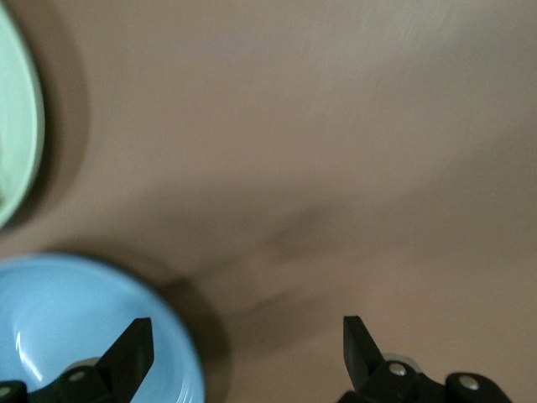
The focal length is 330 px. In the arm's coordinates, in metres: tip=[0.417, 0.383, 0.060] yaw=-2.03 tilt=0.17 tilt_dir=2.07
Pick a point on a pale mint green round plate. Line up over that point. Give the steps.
Pale mint green round plate: at (21, 98)
Going straight down, the gripper lands at: (262, 265)
Gap right in the image ≈ -0.151 m
Gap up in the image ≈ 0.114 m
Image right, in the arm's axes = (cos(yaw), sin(yaw)) = (cos(-2.03), sin(-2.03)) = (-0.443, -0.896)
Image up, in the arm's axes = (-sin(yaw), cos(yaw)) = (0.896, -0.443)
Move = gap right · image right + gap up · image up = -0.151 · (-0.443, -0.896) + 0.114 · (0.896, -0.443) = (0.169, 0.085) m
New position = tip + move = (0.417, 0.383) + (0.169, 0.085) = (0.586, 0.468) m
Distance to move = √(0.169² + 0.085²) = 0.189 m
Lined up before moving (within 0.02 m)? 0.189 ≥ 0.02, so no
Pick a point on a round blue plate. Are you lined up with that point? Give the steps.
Round blue plate: at (68, 306)
Going straight down, the gripper lands at: (262, 265)
Gap right in the image ≈ -0.150 m
Gap up in the image ≈ -0.037 m
Image right, in the arm's axes = (cos(yaw), sin(yaw)) = (cos(-2.03), sin(-2.03)) = (-0.443, -0.896)
Image up, in the arm's axes = (-sin(yaw), cos(yaw)) = (0.896, -0.443)
Move = gap right · image right + gap up · image up = -0.150 · (-0.443, -0.896) + (-0.037) · (0.896, -0.443) = (0.033, 0.151) m
New position = tip + move = (0.417, 0.383) + (0.033, 0.151) = (0.450, 0.534) m
Distance to move = √(0.033² + 0.151²) = 0.155 m
Lined up (within 0.02 m)? 0.155 ≥ 0.02, so no
